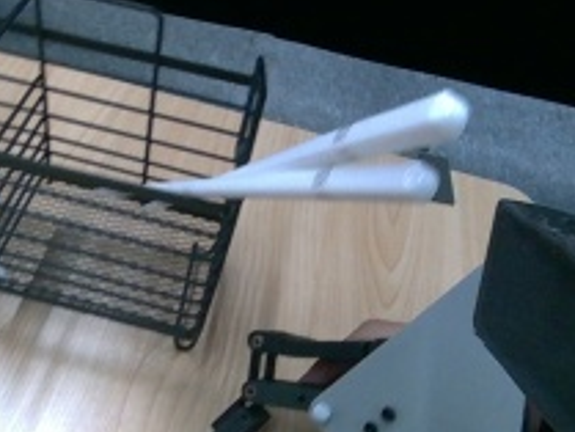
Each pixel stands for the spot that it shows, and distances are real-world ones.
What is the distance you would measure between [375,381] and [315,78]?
142.4 cm

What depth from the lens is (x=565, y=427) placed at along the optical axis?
0.09 metres

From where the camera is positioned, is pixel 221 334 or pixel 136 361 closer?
pixel 136 361

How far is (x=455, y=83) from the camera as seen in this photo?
1.68 m

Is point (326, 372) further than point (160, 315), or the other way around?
point (160, 315)

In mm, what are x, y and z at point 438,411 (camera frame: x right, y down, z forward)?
(44, 58, 182)

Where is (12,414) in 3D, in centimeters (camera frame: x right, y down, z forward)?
(-13.3, 9.7, 27.0)

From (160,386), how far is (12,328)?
8.5 centimetres

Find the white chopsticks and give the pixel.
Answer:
(328, 160)

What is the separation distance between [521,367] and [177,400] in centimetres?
23.3

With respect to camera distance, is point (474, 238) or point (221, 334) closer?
point (221, 334)

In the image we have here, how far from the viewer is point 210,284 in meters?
0.27

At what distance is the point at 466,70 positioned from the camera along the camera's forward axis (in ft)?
4.36

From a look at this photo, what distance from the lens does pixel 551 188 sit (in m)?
1.50

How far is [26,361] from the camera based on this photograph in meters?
0.29

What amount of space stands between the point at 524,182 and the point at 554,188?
2.97 inches

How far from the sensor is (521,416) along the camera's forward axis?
17.6 centimetres

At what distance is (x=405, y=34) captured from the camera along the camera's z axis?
1.27 m
